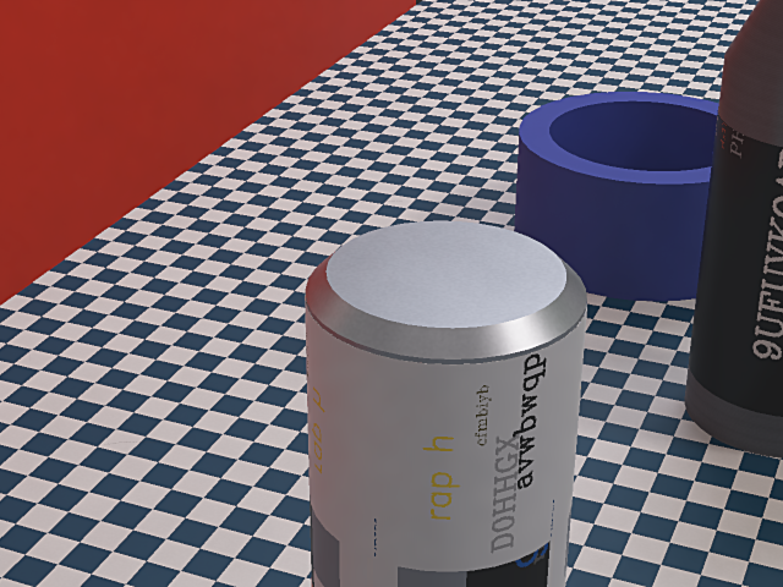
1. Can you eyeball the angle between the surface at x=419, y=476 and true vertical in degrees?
0 deg
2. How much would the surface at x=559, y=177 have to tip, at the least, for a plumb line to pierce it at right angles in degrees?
90 deg
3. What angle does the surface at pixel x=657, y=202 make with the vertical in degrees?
0 deg
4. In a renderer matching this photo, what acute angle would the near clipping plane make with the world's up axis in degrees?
27 deg
